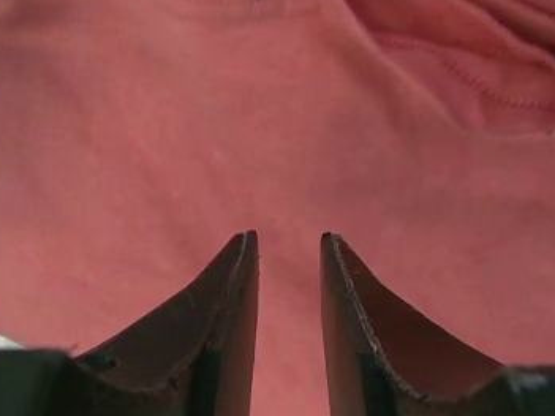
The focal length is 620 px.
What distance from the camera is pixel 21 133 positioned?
0.832 ft

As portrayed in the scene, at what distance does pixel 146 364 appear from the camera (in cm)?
7.5

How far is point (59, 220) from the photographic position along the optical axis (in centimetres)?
25.8

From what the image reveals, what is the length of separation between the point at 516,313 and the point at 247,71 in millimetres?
115

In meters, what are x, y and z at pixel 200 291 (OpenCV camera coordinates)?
(-0.013, 0.014, 0.106)

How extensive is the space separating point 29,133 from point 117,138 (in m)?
0.042

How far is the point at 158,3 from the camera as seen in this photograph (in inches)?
8.08

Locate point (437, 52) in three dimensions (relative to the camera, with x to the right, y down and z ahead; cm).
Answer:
(4.6, -4.5, 17.6)

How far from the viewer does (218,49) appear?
20.1 cm

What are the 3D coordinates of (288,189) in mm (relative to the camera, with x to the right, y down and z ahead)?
(4, -7, 216)

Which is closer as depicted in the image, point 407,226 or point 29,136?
point 407,226

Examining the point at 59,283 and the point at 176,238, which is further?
the point at 59,283

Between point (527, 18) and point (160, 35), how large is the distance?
120mm

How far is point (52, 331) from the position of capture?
281mm

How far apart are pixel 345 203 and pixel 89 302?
123 millimetres

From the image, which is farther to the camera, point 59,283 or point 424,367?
point 59,283

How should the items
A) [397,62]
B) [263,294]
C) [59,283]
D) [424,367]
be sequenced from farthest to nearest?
[59,283], [263,294], [397,62], [424,367]

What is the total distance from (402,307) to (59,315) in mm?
213

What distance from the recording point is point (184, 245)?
0.242 metres

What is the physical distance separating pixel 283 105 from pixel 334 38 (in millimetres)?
29

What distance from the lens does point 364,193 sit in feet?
0.674

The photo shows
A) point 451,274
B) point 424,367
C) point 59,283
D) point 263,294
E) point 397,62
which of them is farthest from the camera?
point 59,283

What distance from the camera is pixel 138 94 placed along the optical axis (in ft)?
0.757
